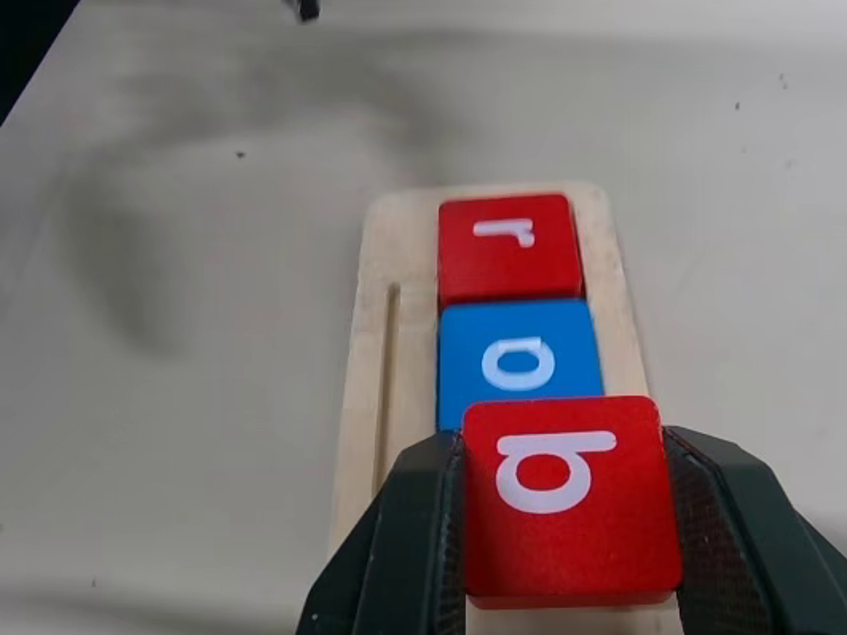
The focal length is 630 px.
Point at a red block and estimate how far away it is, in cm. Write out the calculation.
Pixel: (568, 514)
Endpoints: (569, 400), (574, 606)
Apparent size = √((574 - 569)² + (606 - 400)²) = 206 px
Actual size ≈ 3.1 cm
Distance = focal length × actual size / apparent size = 630 × 3.1 / 206 = 9.5 cm
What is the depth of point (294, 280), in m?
0.150
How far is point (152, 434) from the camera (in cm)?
13.0
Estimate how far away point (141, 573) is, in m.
0.114
